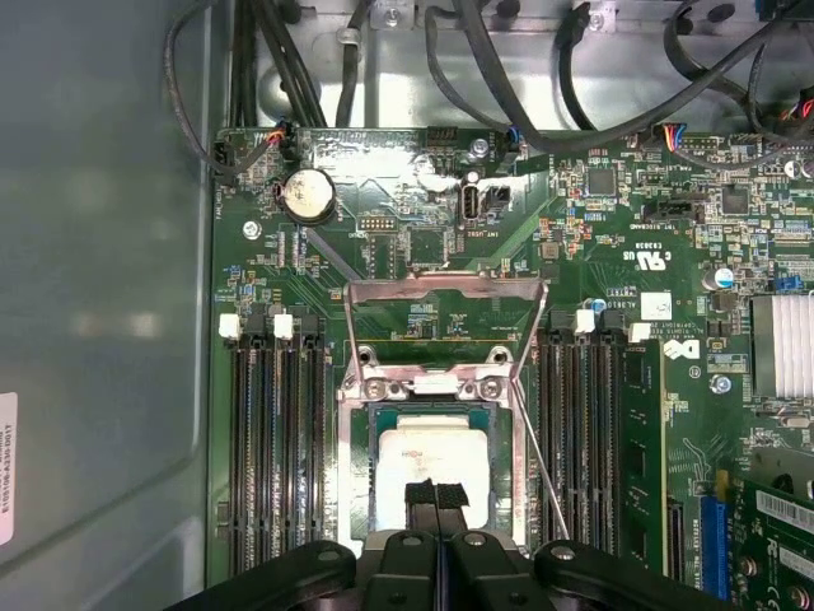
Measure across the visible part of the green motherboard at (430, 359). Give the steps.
Actual span ≈ 24.1 cm
Edge pixels: (212, 350), (804, 376)
Apparent span = sqrt((804 - 212)^2 + (376 - 350)^2) = 593 px
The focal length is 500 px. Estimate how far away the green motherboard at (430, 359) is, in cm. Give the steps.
Depth = focal length * actual span / apparent span = 500 * 24.1 / 593 = 20.3 cm
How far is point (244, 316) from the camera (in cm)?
20.8
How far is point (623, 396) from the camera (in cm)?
20.2
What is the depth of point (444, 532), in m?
0.120
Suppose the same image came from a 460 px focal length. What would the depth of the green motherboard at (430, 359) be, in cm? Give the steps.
Depth = focal length * actual span / apparent span = 460 * 24.1 / 593 = 18.7 cm
